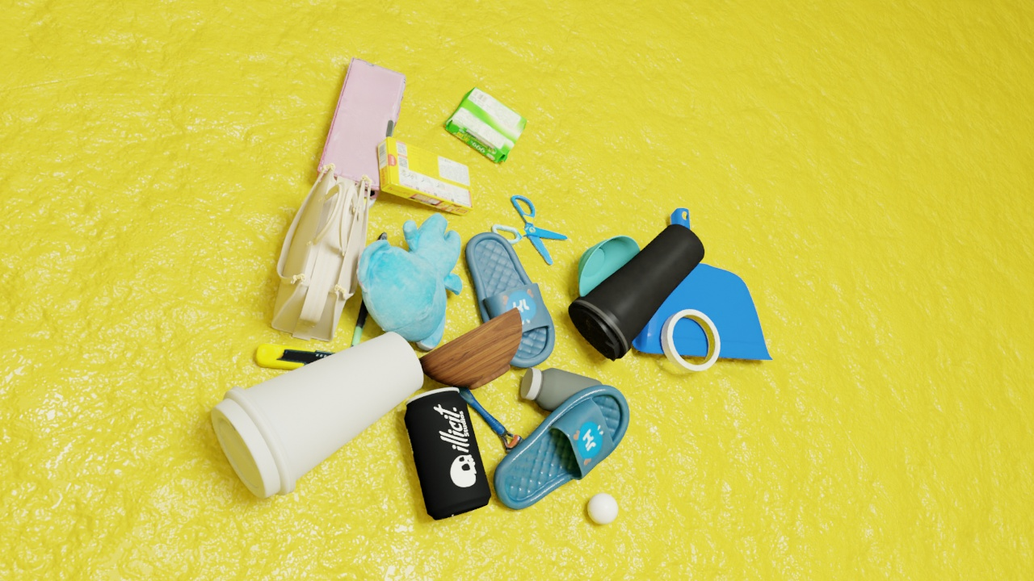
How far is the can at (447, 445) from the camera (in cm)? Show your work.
Edge pixels: (431, 391), (462, 513)
True span parallel to the image plane ≈ 15.5 cm
Span in the image = √((462 − 431)² + (513 − 391)²) = 126 px
Focal length ≈ 740 px
Distance from the camera = focal length × true span / span in the image = 740 × 15.5 / 126 = 91.0 cm
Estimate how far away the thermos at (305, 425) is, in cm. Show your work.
Edge pixels: (231, 467), (398, 334)
True span parallel to the image plane ≈ 24.6 cm
Span in the image = √((398 − 231)² + (467 − 334)²) = 213 px
Distance from the camera = focal length × true span / span in the image = 740 × 24.6 / 213 = 85.5 cm
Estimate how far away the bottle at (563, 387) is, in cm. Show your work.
Edge pixels: (528, 368), (592, 386)
True span parallel to the image plane ≈ 9.2 cm
Span in the image = √((592 − 528)² + (386 − 368)²) = 66 px
Distance from the camera = focal length × true span / span in the image = 740 × 9.2 / 66 = 103.2 cm
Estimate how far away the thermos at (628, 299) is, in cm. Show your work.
Edge pixels: (586, 340), (694, 232)
True span parallel to the image plane ≈ 22.2 cm
Span in the image = √((694 − 586)² + (340 − 232)²) = 153 px
Distance from the camera = focal length × true span / span in the image = 740 × 22.2 / 153 = 107.4 cm
